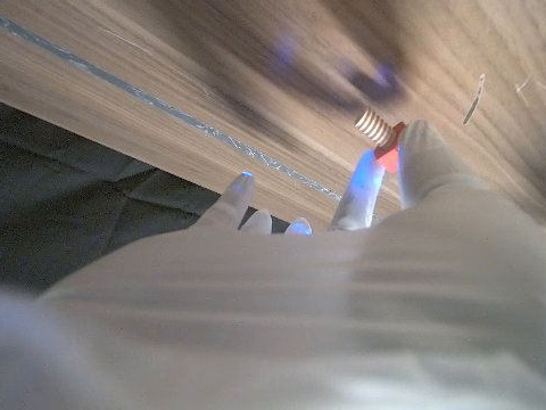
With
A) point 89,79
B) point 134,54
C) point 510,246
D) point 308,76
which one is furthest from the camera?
point 89,79

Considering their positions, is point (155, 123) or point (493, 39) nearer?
point (493, 39)

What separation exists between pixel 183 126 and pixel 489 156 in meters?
0.27

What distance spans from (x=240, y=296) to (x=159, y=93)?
0.22 meters

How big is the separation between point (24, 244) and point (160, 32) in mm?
406

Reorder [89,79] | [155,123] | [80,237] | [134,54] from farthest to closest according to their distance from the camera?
[80,237]
[155,123]
[89,79]
[134,54]

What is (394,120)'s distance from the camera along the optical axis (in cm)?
16.1

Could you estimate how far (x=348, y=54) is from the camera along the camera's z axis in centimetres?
12.9

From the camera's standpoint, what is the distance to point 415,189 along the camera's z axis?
84 millimetres

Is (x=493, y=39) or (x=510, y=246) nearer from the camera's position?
(x=510, y=246)

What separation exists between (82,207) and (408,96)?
486mm

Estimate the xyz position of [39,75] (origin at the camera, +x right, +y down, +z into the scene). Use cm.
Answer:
(-22.3, -11.5, 27.6)

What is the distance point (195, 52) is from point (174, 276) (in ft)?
0.48

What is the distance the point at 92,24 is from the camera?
0.581 ft

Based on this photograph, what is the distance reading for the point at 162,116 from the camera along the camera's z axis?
271 millimetres

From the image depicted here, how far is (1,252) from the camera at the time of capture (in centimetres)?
39.7

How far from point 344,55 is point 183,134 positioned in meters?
0.21

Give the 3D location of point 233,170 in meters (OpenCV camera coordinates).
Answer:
(-0.052, -0.044, 0.357)

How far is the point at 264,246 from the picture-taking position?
2.82 inches

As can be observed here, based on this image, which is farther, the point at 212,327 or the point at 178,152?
the point at 178,152

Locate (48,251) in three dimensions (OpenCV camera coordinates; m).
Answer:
(-0.331, 0.065, 0.416)

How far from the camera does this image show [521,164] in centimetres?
15.7

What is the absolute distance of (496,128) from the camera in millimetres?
137
